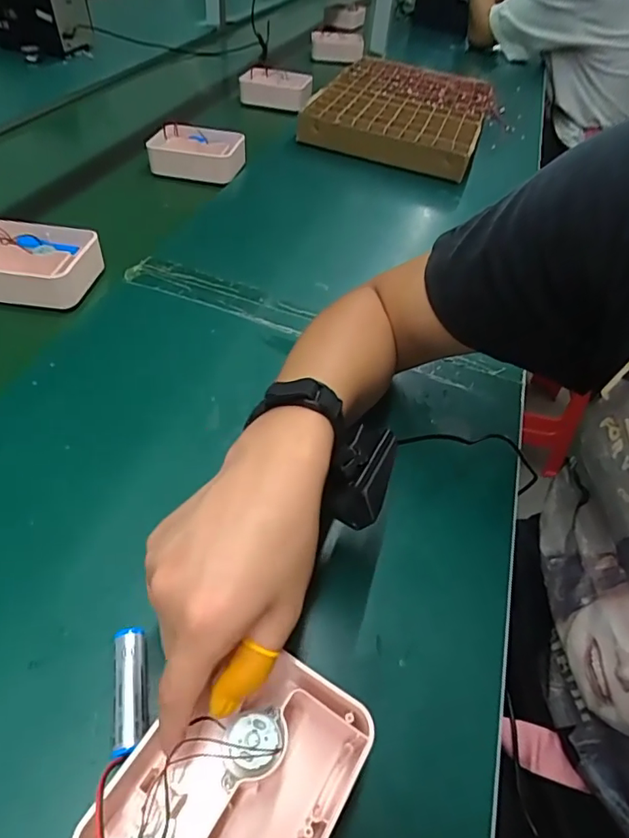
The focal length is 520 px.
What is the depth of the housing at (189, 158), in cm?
81.0
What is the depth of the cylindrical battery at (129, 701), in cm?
29.7
